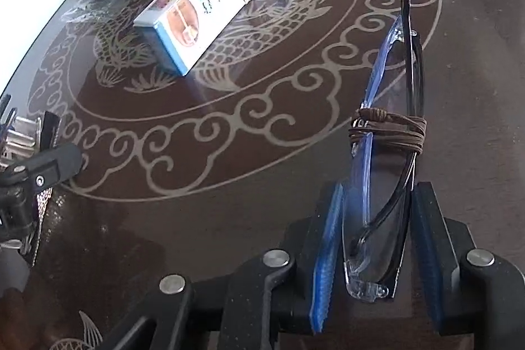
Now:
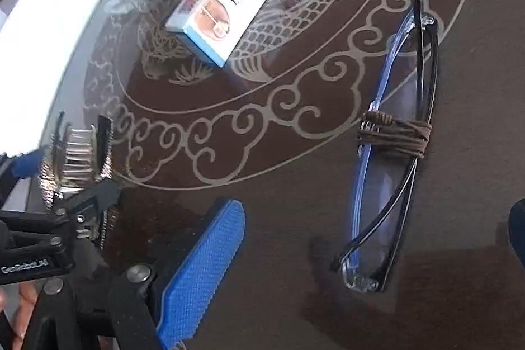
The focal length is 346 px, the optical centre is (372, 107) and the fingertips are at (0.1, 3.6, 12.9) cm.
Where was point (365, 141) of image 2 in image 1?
[360, 136]
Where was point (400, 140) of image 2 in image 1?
[398, 134]
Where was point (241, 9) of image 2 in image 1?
[211, 19]
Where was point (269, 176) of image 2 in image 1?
[236, 185]
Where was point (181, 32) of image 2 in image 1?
[150, 28]
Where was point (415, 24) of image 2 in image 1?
[403, 30]
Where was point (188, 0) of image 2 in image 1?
out of view
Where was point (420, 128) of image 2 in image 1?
[417, 123]
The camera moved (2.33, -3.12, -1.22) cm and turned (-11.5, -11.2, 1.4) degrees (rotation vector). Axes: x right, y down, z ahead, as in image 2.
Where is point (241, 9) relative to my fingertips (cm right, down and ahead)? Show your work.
Same point in image 1: (211, 19)
Lens distortion: large, but it has little effect on this depth
With the camera's turn undone = (211, 19) rotated by (11.5, 11.2, -1.4) degrees = (276, -47)
Parallax in y = -47 - 9 = -56 px
Pixels from centre = -47 - 107 = -154 px
Depth = (focal length × move down - pixels from centre × move ahead) / parallax = (346 × (-3.12) - (-154) × (-1.22)) / (-56) = (-1079.52 - 187.88) / (-56) = -1267.4 / (-56) = 22.6 cm
Right of the camera ≈ -9.3 cm
Down from the camera ≈ -7.0 cm
From the fingertips = (right, down, depth) - fingertips = (-9.3, -7.0, 22.6) - (0.1, 3.6, 12.9) = (-9.4, -10.6, 9.7) cm
Would closing now pinch that exact spot? no
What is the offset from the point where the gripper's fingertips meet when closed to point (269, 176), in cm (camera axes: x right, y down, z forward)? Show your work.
Same point in image 1: (236, 185)
Lens distortion: large, but it has little effect on this depth
With the camera's turn undone = (236, 185) rotated by (11.5, 11.2, -1.4) degrees = (313, 114)
Parallax in y = 114 - 176 = -62 px
Pixels from centre = 114 - 107 = 7 px
Depth = (focal length × move down - pixels from centre × move ahead) / parallax = (346 × (-3.12) - 7 × (-1.22)) / (-62) = (-1079.52 - (-8.54)) / (-62) = -1070.98 / (-62) = 17.3 cm
Right of the camera ≈ -5.4 cm
Down from the camera ≈ 3.6 cm
From the fingertips = (right, down, depth) - fingertips = (-5.4, 3.6, 17.3) - (0.1, 3.6, 12.9) = (-5.5, 0.0, 4.4) cm
Would closing now pinch that exact spot? no
